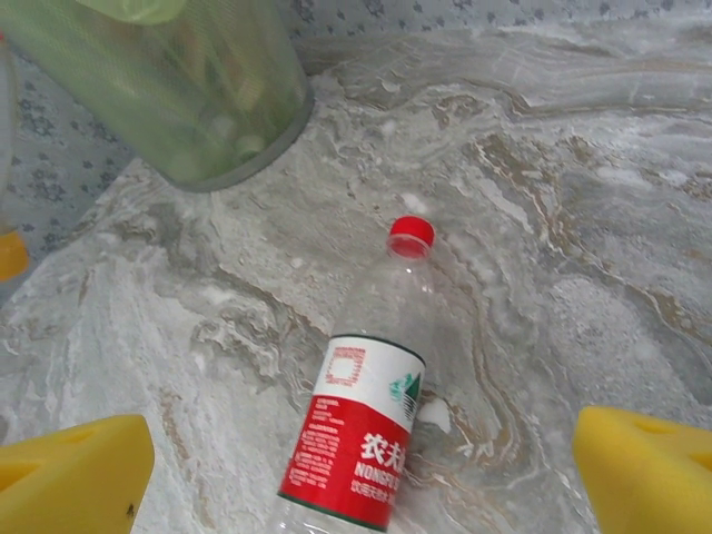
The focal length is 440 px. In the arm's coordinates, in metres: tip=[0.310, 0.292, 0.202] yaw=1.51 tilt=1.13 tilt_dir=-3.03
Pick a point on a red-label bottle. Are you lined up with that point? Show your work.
Red-label bottle: at (367, 423)
Going straight down, the gripper lands at: (482, 530)
Gap right in the picture ≈ -0.041 m
Gap up in the picture ≈ 0.043 m
Picture right, in the arm's axes = (cos(yaw), sin(yaw)) = (cos(1.51), sin(1.51)) = (0.061, 0.998)
Picture up, in the arm's axes = (-sin(yaw), cos(yaw)) = (-0.998, 0.061)
Move = gap right · picture right + gap up · picture up = -0.041 · (0.061, 0.998) + 0.043 · (-0.998, 0.061) = (-0.045, -0.038) m
New position = tip + move = (0.310, 0.292) + (-0.045, -0.038) = (0.265, 0.254) m
Distance to move = √((-0.045)² + (-0.038)²) = 0.059 m
Lined up (within 0.02 m)? 0.059 ≥ 0.02, so no
